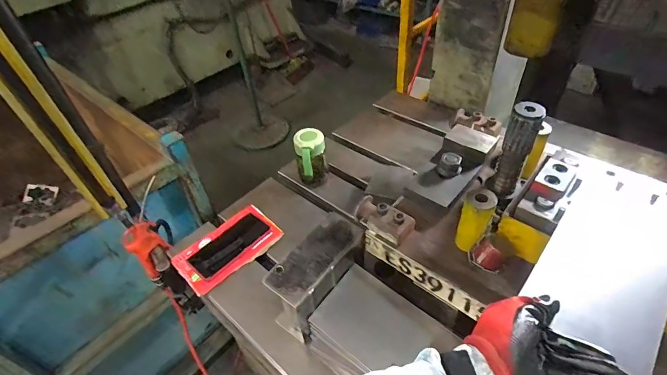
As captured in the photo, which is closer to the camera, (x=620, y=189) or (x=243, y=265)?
(x=620, y=189)

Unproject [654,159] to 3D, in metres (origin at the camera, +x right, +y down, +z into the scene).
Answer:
(1.018, -0.089, 1.158)

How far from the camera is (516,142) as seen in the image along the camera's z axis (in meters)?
0.50

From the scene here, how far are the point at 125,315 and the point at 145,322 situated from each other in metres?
0.06

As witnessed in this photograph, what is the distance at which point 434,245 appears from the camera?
1.798 ft

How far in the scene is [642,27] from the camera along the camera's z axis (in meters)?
0.30

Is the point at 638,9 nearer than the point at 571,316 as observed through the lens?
Yes

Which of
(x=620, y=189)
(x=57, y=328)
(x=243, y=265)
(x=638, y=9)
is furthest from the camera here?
(x=57, y=328)

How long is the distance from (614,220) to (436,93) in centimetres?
66.2

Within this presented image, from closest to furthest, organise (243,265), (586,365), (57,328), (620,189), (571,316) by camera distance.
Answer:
(586,365) → (571,316) → (620,189) → (243,265) → (57,328)

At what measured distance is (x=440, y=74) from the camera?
3.320ft

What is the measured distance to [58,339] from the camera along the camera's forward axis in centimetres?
98.2

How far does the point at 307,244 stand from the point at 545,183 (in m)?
0.35

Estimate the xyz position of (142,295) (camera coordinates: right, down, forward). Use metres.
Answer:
(-0.597, 0.338, 1.141)

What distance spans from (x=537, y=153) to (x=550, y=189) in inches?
5.01

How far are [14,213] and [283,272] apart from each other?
170.2 cm

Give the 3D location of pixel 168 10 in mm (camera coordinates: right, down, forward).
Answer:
(-1127, -1214, 2493)

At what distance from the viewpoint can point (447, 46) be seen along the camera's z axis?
95.7cm

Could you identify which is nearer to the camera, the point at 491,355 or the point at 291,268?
the point at 491,355

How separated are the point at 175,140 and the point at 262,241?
1.271 ft

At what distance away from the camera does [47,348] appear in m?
0.97

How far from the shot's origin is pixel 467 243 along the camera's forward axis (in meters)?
0.52

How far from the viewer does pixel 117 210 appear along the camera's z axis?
77.2cm
